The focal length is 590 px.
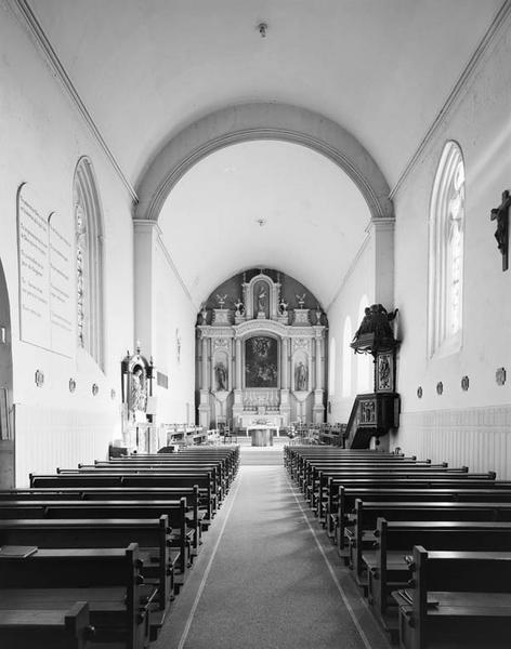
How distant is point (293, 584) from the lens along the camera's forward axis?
476 centimetres

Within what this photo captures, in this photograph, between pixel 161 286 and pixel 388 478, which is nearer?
pixel 388 478

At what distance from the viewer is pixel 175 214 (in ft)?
52.1

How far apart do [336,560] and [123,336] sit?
26.8ft

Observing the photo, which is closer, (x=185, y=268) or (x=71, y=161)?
(x=71, y=161)

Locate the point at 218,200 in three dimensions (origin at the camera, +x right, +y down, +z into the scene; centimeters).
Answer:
(-110, -364, 1731)

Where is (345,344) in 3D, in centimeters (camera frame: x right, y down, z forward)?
(334, 74, 2180)

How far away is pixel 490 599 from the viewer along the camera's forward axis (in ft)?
9.29

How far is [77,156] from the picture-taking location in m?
9.45

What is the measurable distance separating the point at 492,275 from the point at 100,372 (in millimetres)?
6792

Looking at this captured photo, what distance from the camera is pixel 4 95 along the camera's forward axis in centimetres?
662

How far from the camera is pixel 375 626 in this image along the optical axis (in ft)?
12.7

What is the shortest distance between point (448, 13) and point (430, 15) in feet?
1.53

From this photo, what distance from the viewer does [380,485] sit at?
584 cm

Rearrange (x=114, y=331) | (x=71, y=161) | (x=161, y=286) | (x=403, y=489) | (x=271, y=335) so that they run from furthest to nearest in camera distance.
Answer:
(x=271, y=335), (x=161, y=286), (x=114, y=331), (x=71, y=161), (x=403, y=489)

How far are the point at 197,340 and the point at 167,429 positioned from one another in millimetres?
10423

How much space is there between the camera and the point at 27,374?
23.5ft

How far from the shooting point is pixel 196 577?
498 centimetres

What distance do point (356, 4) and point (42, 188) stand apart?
5.73 metres

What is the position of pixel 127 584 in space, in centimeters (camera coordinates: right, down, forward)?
(-60, 121, 274)

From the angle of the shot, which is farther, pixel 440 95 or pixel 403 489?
pixel 440 95

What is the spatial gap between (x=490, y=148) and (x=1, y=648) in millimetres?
7939

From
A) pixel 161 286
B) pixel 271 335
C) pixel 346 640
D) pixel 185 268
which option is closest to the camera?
pixel 346 640
